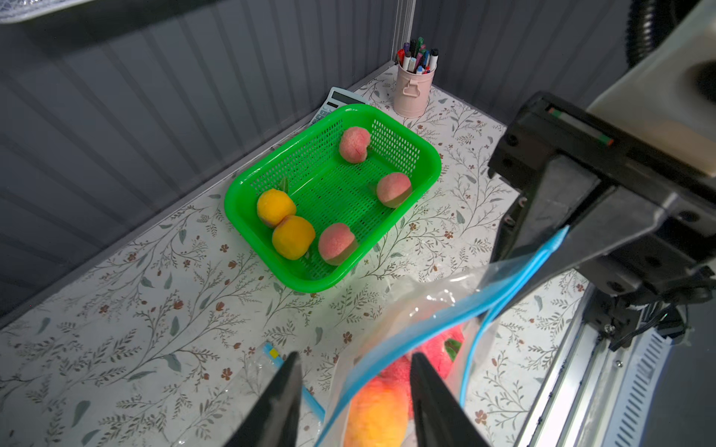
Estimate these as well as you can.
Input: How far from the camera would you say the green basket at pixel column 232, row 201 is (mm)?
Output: 435
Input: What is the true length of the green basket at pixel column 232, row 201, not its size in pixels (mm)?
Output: 375
